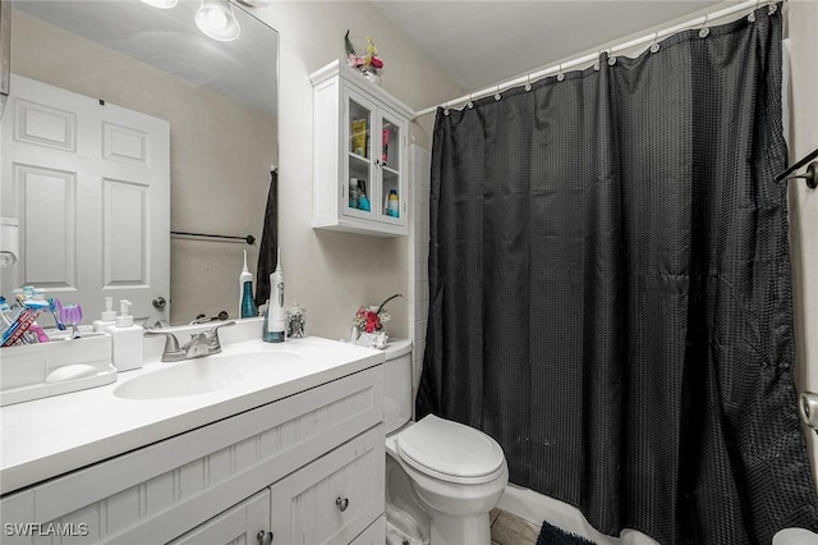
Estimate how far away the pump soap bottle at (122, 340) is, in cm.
80.4
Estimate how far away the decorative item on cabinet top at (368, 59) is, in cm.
141.1
